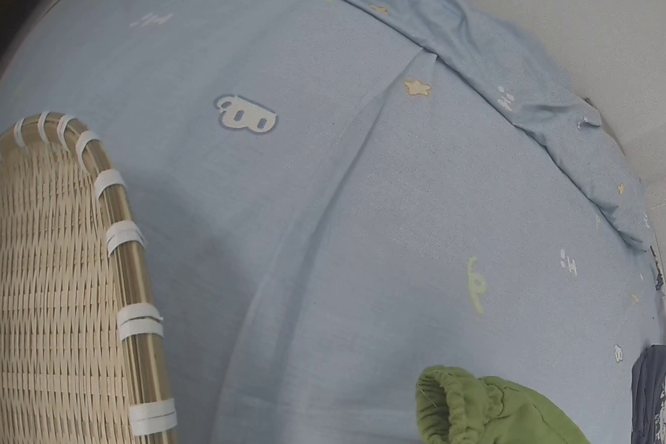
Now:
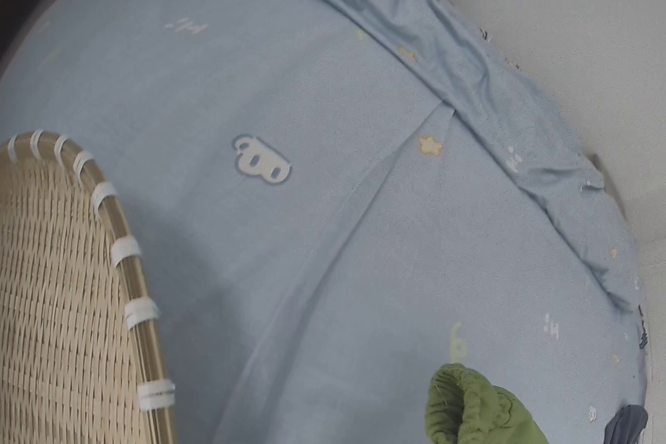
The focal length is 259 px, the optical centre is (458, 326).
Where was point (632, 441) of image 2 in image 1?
[659, 382]
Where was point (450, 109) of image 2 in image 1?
[432, 54]
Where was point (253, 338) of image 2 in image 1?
[255, 283]
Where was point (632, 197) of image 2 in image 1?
[631, 138]
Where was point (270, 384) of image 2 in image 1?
[278, 329]
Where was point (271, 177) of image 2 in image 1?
[257, 127]
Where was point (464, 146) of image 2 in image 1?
[452, 87]
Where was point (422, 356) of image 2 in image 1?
[439, 290]
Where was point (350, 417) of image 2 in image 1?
[370, 359]
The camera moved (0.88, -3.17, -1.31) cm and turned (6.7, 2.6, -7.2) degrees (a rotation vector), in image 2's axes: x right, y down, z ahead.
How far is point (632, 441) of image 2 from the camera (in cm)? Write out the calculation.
Same point in image 1: (659, 382)
Lens distortion: too large to triangulate
Depth ≈ 55.7 cm
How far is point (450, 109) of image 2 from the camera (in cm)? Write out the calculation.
Same point in image 1: (432, 54)
Lens distortion: too large to triangulate
Depth ≈ 31.2 cm
